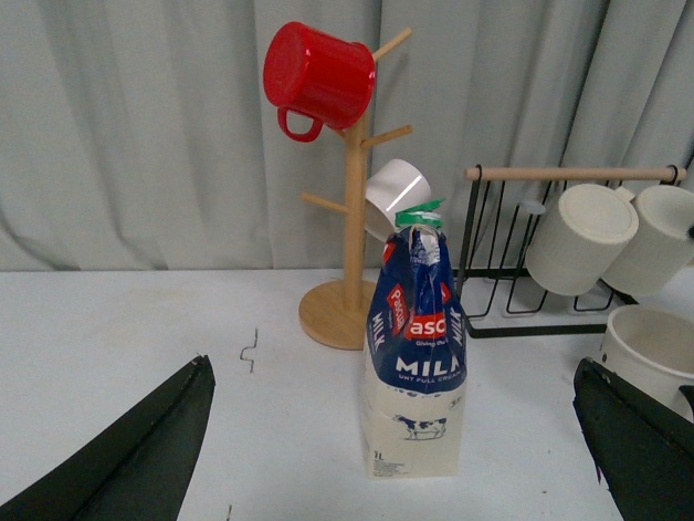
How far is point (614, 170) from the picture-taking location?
47.7cm

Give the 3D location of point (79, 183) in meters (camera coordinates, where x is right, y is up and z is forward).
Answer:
(-0.311, 0.090, 0.509)

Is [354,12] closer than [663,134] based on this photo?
Yes

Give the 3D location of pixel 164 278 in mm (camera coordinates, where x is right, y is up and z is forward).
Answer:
(-246, -24, 591)

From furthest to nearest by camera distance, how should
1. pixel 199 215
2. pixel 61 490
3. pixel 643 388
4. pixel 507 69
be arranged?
pixel 199 215
pixel 507 69
pixel 643 388
pixel 61 490

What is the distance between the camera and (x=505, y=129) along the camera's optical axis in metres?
0.52

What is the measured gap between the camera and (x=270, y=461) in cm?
35.4

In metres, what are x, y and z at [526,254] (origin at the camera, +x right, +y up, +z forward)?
(0.200, 0.006, 0.490)

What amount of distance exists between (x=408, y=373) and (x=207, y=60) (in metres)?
0.37

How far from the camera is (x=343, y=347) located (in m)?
0.47

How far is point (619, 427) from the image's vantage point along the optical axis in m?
0.08

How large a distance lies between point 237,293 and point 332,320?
0.464 feet

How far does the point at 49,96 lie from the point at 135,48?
0.366ft

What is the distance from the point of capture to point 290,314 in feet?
1.73

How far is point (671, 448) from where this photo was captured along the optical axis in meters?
0.07

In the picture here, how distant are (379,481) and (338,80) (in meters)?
0.31

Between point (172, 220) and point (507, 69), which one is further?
point (172, 220)

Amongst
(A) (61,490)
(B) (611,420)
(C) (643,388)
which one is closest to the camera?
(A) (61,490)

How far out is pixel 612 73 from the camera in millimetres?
474

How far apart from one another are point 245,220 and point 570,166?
1.339 feet

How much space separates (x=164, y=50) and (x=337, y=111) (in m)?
0.20

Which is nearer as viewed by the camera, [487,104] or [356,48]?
[356,48]

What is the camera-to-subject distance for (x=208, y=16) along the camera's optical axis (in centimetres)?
42.3
